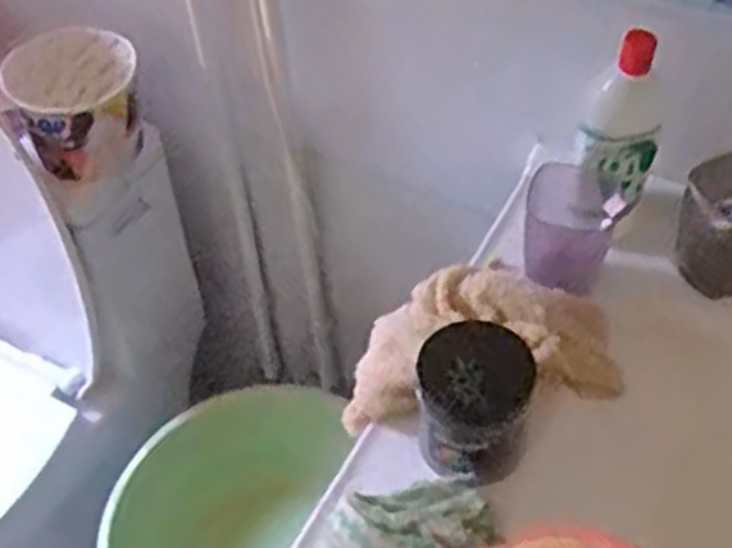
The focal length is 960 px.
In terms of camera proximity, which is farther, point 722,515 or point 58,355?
point 58,355

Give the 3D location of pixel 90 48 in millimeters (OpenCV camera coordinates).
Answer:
(-321, -263, 1104)

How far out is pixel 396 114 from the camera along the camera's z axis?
4.063 ft

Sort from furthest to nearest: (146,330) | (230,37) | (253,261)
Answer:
1. (253,261)
2. (146,330)
3. (230,37)

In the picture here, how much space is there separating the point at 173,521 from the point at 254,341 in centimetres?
29.0

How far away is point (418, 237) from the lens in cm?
137.4

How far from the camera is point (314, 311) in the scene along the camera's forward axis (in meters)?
1.40

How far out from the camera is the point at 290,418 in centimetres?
126.8

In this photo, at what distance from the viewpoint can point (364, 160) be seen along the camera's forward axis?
1283 mm

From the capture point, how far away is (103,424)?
4.019ft

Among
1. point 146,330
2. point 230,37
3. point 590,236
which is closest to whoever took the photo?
point 590,236

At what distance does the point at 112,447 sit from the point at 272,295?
312 mm

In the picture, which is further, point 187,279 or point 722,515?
point 187,279

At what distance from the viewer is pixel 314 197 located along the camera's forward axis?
129.8 cm

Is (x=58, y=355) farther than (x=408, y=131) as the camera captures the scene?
Yes

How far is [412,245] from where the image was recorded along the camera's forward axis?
1.38m

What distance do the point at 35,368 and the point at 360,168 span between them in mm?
552

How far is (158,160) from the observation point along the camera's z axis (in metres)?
1.15

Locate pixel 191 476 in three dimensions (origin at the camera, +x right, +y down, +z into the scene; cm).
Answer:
(-22.7, 26.4, 123.7)

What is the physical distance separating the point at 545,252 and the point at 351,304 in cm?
63.5

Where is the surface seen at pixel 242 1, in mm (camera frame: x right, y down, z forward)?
(-135, -299, 1045)

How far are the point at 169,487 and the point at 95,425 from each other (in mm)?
124

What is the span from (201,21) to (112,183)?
0.705 ft
